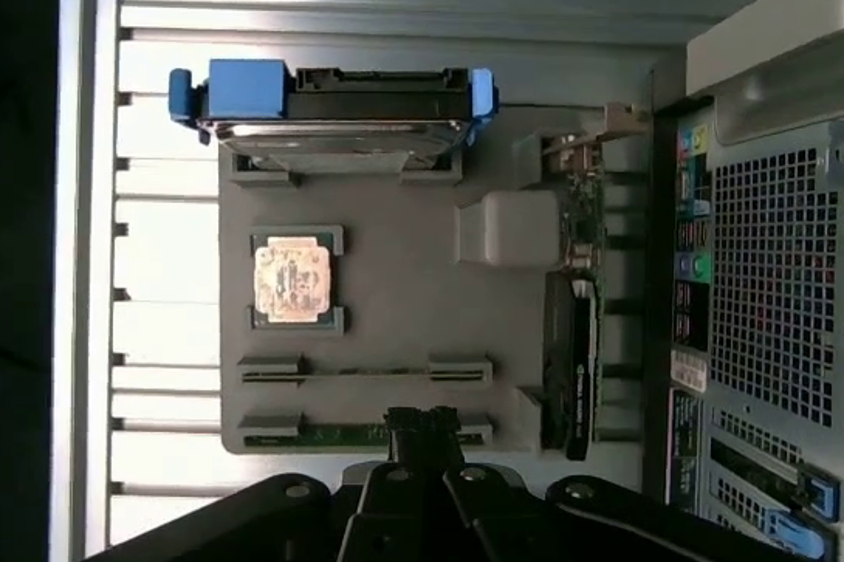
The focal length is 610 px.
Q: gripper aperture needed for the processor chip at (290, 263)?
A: 4.3 cm
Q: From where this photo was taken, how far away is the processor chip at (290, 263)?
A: 35.0 cm
